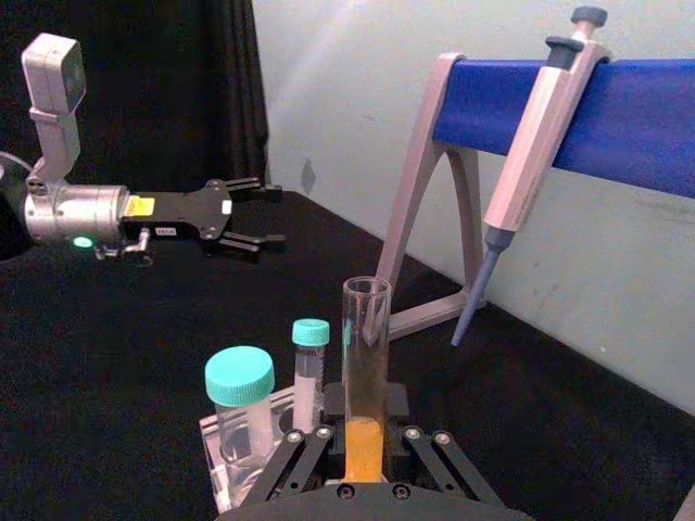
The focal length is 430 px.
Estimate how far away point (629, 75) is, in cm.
24.2
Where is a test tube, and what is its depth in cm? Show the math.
Location: (365, 317)
Edge pixels: (343, 379), (386, 379)
Size in the image = 386 - 343 = 43 px
True size ≈ 1.4 cm
Depth = focal length * true size / size in the image = 430 * 1.4 / 43 = 14.0 cm
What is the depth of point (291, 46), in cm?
81.0
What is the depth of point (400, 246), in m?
0.403
